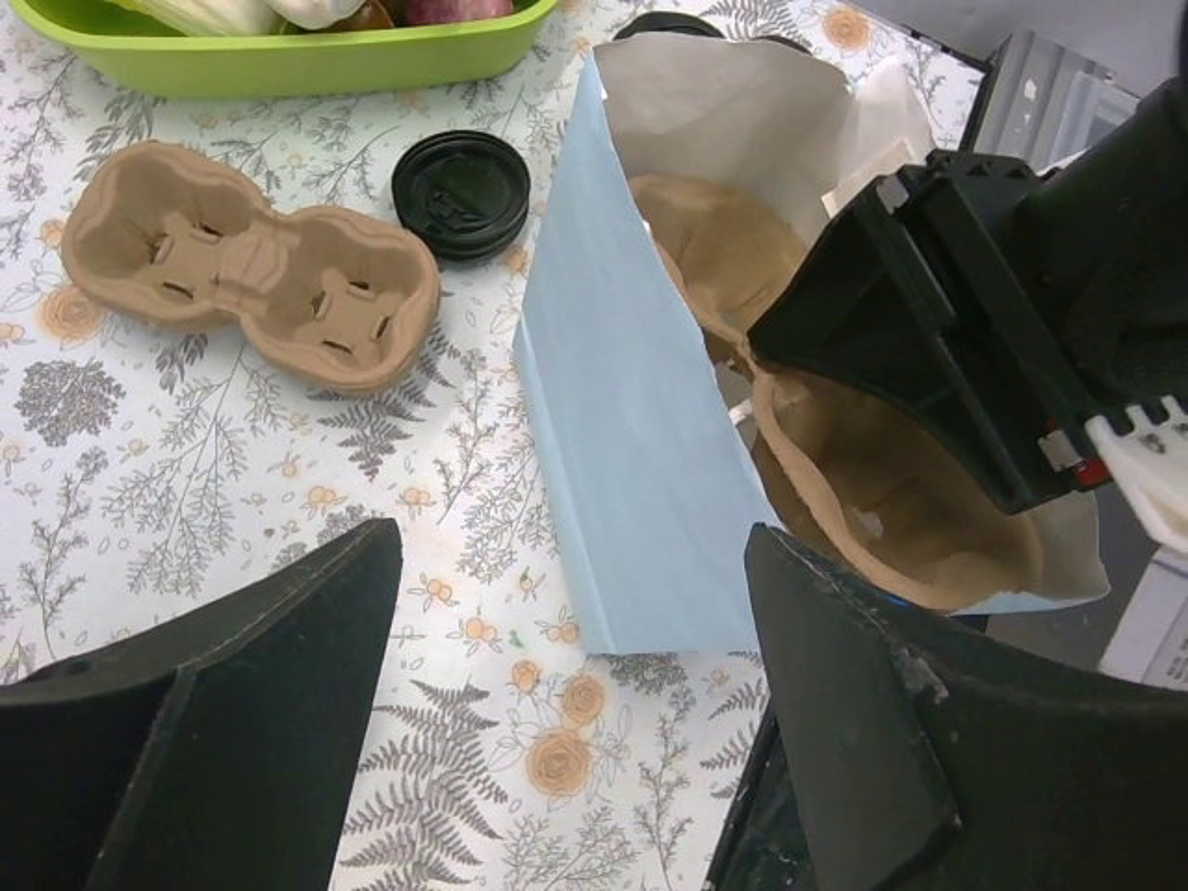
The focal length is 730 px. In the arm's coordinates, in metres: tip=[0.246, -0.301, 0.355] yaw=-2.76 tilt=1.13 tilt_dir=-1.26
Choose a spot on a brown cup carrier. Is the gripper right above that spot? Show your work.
Brown cup carrier: pixel (175, 242)
Where the gripper would land: (501, 607)
Error right in the picture ≈ -0.221 m
Error up in the picture ≈ 0.226 m
Picture right, in the arm's axes = (cos(yaw), sin(yaw)) = (cos(-2.76), sin(-2.76)) = (-0.928, -0.372)
Picture up, in the arm's axes = (-sin(yaw), cos(yaw)) = (0.372, -0.928)
Move = error right · picture right + error up · picture up = -0.221 · (-0.928, -0.372) + 0.226 · (0.372, -0.928) = (0.289, -0.128) m
New position = tip + move = (0.246, -0.301) + (0.289, -0.128) = (0.535, -0.429) m
Distance to move = √(0.289² + (-0.128)²) = 0.316 m
Lined up (within 0.02 m)? 0.316 ≥ 0.02, so no
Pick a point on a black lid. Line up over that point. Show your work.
Black lid: pixel (459, 184)
Where the gripper would land: (501, 607)
Error right in the picture ≈ -0.041 m
Error up in the picture ≈ 0.282 m
Picture right, in the arm's axes = (cos(yaw), sin(yaw)) = (cos(-2.76), sin(-2.76)) = (-0.928, -0.372)
Picture up, in the arm's axes = (-sin(yaw), cos(yaw)) = (0.372, -0.928)
Move = error right · picture right + error up · picture up = -0.041 · (-0.928, -0.372) + 0.282 · (0.372, -0.928) = (0.143, -0.246) m
New position = tip + move = (0.246, -0.301) + (0.143, -0.246) = (0.389, -0.547) m
Distance to move = √(0.143² + (-0.246)²) = 0.285 m
Lined up before the move (within 0.02 m)? 0.285 ≥ 0.02, so no
